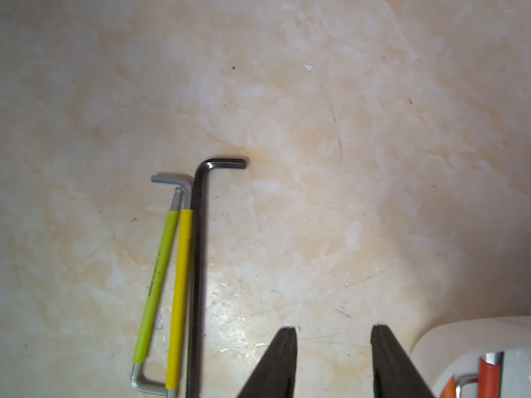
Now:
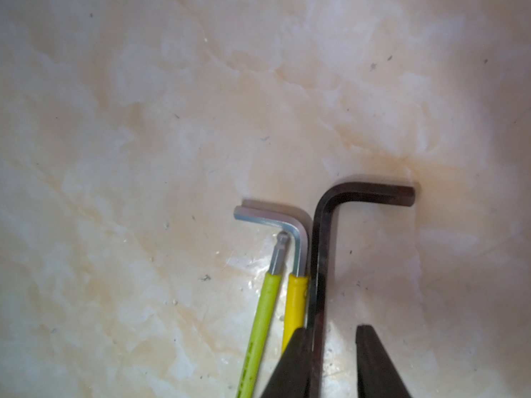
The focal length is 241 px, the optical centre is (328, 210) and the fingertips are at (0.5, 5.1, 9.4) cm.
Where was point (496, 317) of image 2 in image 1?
[293, 223]
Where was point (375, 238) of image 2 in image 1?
[229, 187]
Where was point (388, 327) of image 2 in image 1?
[240, 236]
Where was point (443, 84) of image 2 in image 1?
[257, 113]
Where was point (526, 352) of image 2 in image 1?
[310, 239]
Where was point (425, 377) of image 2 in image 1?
[262, 261]
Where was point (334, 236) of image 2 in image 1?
[208, 188]
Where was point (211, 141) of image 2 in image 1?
[139, 144]
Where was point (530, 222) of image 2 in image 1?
[303, 174]
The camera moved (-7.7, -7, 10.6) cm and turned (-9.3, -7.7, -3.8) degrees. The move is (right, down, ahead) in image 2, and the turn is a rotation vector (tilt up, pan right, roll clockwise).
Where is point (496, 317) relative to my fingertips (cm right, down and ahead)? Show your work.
Same point in image 1: (293, 223)
Lens distortion: small
Corrected for the turn = (293, 223) rotated by (9.3, 7.7, 3.8) degrees = (326, 183)
Disparity in x = 326 - 496 = -170 px
Pixels from centre = 326 - 328 = -2 px
Depth = (focal length * move right - pixels from centre * move ahead) / disparity = (241 * (-7.7) - (-2) * 10.6) / (-170) = (-1855.7 - (-21.2)) / (-170) = -1834.5 / (-170) = 10.8 cm
Right of the camera ~ 7.5 cm
Down from the camera ~ 4.5 cm
From the fingertips = (right, down, depth) - fingertips = (7.5, 4.5, 10.8) - (0.5, 5.1, 9.4) = (7.0, -0.6, 1.4) cm
Between the fingers? no
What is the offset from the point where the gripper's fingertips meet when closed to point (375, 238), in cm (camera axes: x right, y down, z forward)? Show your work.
Same point in image 1: (229, 187)
Lens distortion: small
Corrected for the turn = (229, 187) rotated by (9.3, 7.7, 3.8) degrees = (266, 143)
Disparity in x = 266 - 375 = -109 px
Pixels from centre = 266 - 328 = -62 px
Depth = (focal length * move right - pixels from centre * move ahead) / disparity = (241 * (-7.7) - (-62) * 10.6) / (-109) = (-1855.7 - (-657.2)) / (-109) = -1198.5 / (-109) = 11.0 cm
Right of the camera = (x - centre x) * depth / focal length = (375 - 328) * 11.0 / 241 = 2.1 cm
Down from the camera = (y - centre y) * depth / focal length = (238 - 210) * 11.0 / 241 = 1.3 cm
From the fingertips = (right, down, depth) - fingertips = (2.1, 1.3, 11.0) - (0.5, 5.1, 9.4) = (1.6, -3.8, 1.6) cm
Between the fingers? no
